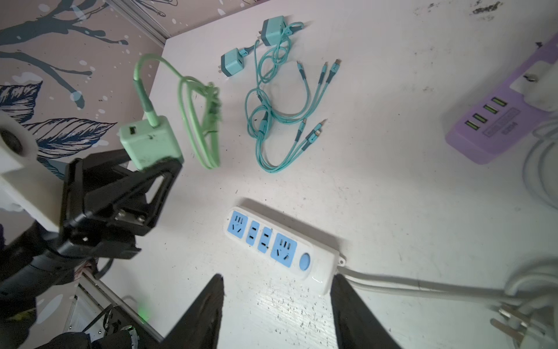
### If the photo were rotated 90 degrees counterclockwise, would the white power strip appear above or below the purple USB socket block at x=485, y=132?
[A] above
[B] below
B

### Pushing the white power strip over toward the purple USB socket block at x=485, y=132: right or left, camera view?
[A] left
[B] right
B

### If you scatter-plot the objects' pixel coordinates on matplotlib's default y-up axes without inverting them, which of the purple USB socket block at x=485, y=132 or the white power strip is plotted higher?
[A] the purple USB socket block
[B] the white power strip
B

